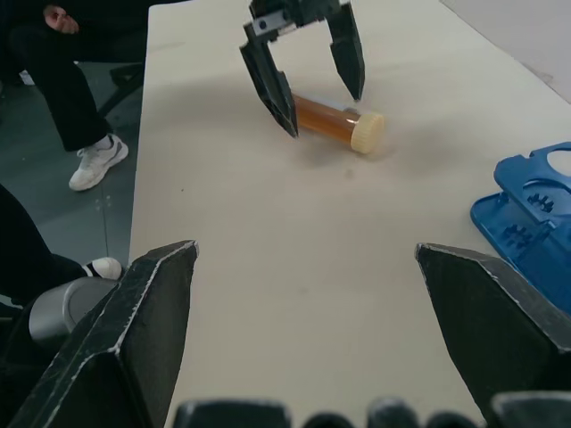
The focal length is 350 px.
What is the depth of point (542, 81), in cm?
34.6
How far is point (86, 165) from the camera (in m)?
1.338
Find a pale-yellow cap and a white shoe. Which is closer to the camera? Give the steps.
Pale-yellow cap: at (368, 131), depth ≈ 27.1 cm
White shoe: at (98, 160), depth ≈ 135.3 cm
Depths: 27.1 < 135.3
Answer: pale-yellow cap
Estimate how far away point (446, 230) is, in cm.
24.5
